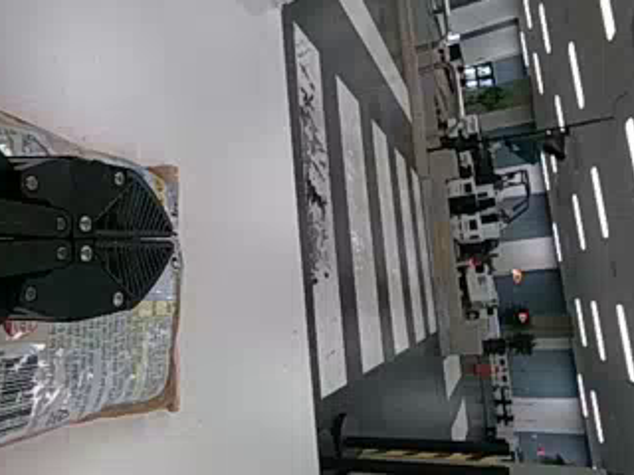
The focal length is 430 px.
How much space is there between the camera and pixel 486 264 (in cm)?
907.1

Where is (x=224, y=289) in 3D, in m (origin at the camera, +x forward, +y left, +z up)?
(0.396, 0.085, -0.048)

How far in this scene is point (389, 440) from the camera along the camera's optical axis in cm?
241.2

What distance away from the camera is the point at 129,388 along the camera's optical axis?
0.232m

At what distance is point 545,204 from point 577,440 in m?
6.793

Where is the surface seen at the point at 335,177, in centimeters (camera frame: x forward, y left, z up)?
(300.8, -12.8, 42.2)

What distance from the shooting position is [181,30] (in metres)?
0.388

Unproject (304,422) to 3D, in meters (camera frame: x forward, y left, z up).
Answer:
(0.500, 0.015, -0.216)

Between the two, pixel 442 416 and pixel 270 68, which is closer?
pixel 270 68

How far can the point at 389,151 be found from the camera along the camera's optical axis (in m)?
4.746

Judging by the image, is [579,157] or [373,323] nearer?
[373,323]

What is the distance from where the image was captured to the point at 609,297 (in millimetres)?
7842

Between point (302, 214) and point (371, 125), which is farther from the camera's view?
point (371, 125)

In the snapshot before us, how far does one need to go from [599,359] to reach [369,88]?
850.4 cm

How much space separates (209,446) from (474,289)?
29.403 feet

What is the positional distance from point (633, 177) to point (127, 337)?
697.8cm

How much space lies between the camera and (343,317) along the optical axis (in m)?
2.788

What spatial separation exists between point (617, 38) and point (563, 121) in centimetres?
412.5

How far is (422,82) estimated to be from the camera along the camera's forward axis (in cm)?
712.3

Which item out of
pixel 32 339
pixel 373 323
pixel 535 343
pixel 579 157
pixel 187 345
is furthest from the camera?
pixel 535 343

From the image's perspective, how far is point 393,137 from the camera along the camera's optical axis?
508.3cm

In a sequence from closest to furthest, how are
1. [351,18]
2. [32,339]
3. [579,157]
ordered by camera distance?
[32,339], [351,18], [579,157]

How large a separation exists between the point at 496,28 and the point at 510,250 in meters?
6.682
